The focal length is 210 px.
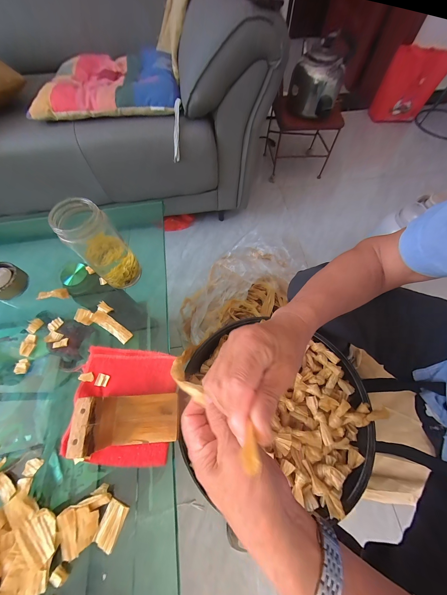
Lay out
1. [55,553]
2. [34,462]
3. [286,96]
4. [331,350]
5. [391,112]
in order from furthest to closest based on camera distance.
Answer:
[391,112] → [286,96] → [331,350] → [34,462] → [55,553]

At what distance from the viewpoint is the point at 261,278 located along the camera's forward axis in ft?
2.55

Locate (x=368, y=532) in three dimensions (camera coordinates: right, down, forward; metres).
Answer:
(0.411, 0.668, 0.569)

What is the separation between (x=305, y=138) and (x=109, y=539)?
177.8 centimetres

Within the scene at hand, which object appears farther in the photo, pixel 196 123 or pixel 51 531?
pixel 196 123

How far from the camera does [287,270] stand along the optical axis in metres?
0.82

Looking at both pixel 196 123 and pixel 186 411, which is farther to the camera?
pixel 196 123

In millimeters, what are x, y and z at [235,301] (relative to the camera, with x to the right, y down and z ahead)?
(42, 20, 752)

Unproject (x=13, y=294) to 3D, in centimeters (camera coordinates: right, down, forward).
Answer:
(-39.4, -0.4, 39.1)

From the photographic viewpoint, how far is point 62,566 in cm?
24.1

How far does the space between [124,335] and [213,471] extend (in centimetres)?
25.8

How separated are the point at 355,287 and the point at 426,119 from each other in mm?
2654

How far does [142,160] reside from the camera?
2.184 feet

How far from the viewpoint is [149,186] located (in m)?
0.75

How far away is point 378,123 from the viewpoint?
1661 mm

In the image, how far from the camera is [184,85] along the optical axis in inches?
33.36

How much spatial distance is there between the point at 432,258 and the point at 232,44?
0.72 meters

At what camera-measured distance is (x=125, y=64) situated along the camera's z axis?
67.6 cm

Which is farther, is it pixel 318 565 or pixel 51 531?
pixel 51 531

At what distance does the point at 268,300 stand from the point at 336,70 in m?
1.24

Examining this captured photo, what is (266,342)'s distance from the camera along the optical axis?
176 mm

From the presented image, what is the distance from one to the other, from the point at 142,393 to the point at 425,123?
285.9 cm

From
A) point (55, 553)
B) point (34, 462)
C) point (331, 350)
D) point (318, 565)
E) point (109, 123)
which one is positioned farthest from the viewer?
point (109, 123)
